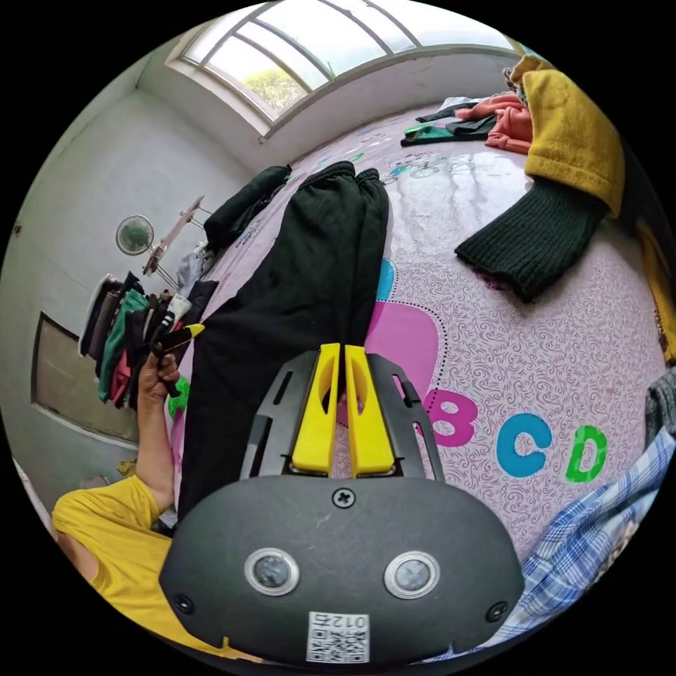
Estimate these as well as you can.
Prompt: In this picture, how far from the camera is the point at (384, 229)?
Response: The distance between the lens and the point at (384, 229) is 271 millimetres.

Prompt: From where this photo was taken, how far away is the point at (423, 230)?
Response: From where the picture was taken, the point at (423, 230) is about 246 millimetres away.

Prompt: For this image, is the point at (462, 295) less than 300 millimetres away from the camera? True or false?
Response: true

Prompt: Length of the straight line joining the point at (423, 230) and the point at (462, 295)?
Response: Taking depth into account, the point at (423, 230) and the point at (462, 295) are 132 millimetres apart.

